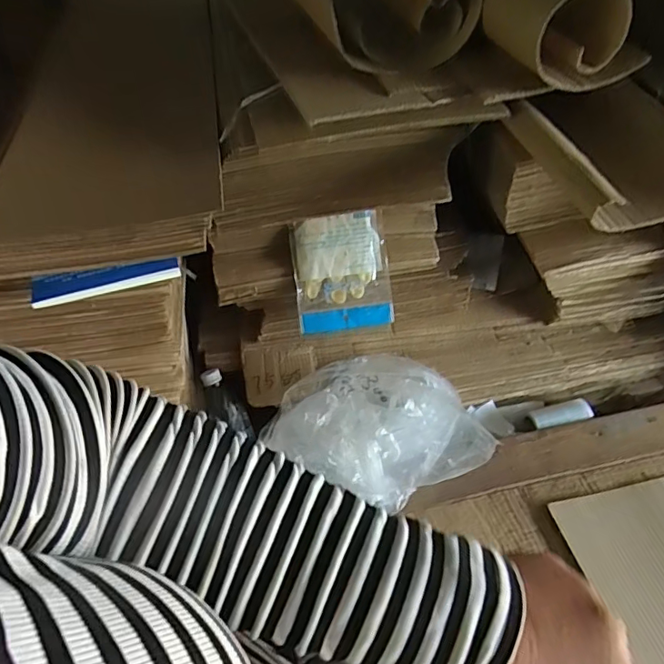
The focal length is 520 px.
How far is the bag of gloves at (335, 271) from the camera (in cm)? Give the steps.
Edges: (333, 215), (348, 330)
Actual span ≈ 17.1 cm
Span in the image = √((348 - 333)² + (330 - 215)²) = 116 px
Depth = focal length · actual span / span in the image = 520 · 17.1 / 116 = 76.7 cm
